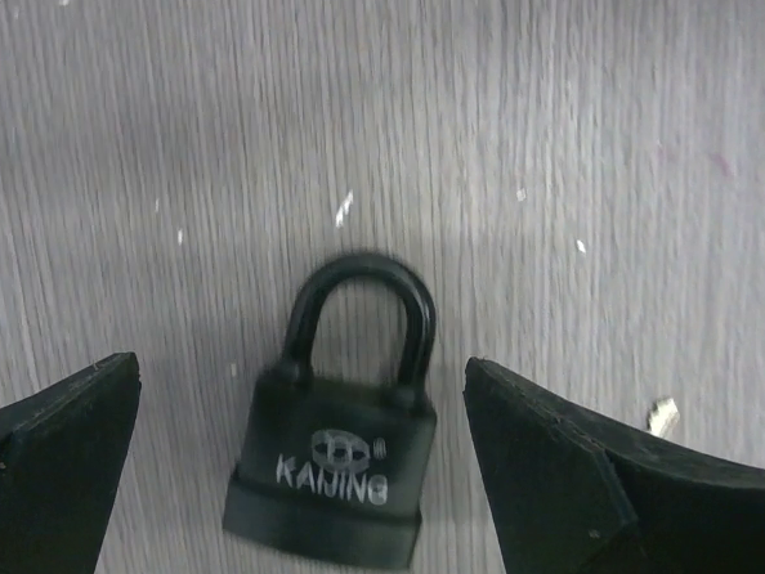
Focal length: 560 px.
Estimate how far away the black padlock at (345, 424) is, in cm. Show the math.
Physical size ≈ 8.8 cm
Edge pixels: (310, 558), (390, 257)
Apparent size = √((390 − 310)² + (558 − 257)²) = 311 px
Depth = focal length × physical size ÷ apparent size = 560 × 8.8 ÷ 311 = 15.8 cm
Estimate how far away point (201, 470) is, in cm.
18.6
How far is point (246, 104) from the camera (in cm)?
16.4
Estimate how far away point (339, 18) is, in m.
0.157
